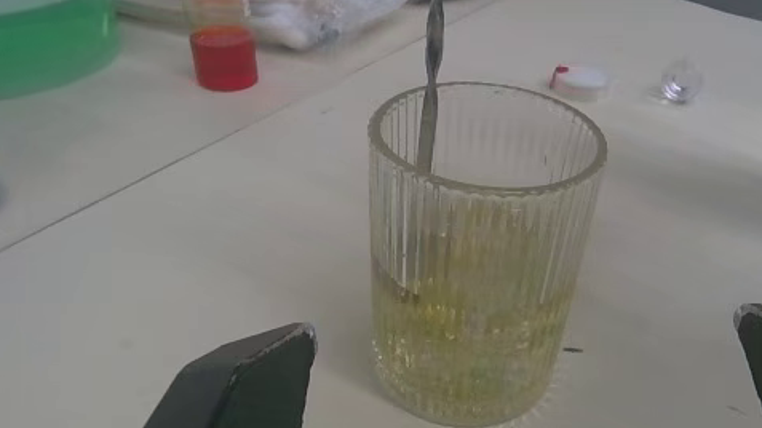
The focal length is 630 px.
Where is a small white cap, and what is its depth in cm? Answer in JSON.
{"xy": [577, 82], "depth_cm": 41.5}
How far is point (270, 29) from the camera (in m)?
0.421
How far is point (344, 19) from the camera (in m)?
0.425
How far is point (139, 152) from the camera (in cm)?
32.6
